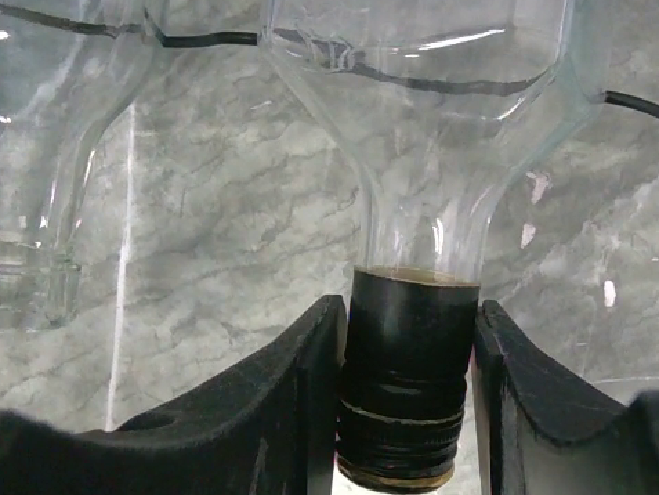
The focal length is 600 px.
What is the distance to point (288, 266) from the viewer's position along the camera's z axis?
0.195 metres

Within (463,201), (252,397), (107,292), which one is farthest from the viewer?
(107,292)

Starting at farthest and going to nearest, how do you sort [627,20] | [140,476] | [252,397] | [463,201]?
[627,20], [463,201], [252,397], [140,476]

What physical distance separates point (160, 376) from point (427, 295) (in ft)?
0.381

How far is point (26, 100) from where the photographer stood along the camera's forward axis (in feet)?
0.676

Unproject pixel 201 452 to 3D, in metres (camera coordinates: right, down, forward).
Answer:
(-0.012, 0.020, 0.062)

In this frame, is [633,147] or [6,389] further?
[6,389]

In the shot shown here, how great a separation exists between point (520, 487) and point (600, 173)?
0.134 meters

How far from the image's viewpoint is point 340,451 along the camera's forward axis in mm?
133

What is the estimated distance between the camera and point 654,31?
0.549 ft

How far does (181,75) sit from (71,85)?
1.39 inches

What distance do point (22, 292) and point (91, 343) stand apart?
0.028 m

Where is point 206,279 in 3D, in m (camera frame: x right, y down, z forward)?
(-0.038, 0.010, 0.201)

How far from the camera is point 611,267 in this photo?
0.175 metres

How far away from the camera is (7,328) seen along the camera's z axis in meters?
0.215

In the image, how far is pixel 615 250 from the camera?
17.5 centimetres

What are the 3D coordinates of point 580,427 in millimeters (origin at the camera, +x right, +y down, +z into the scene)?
(29, 21, 65)

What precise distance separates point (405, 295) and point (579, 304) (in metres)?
0.083

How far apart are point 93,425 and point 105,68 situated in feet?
0.377

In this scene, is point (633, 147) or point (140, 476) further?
point (633, 147)

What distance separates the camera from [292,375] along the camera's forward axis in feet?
0.321

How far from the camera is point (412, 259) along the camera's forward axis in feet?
0.421
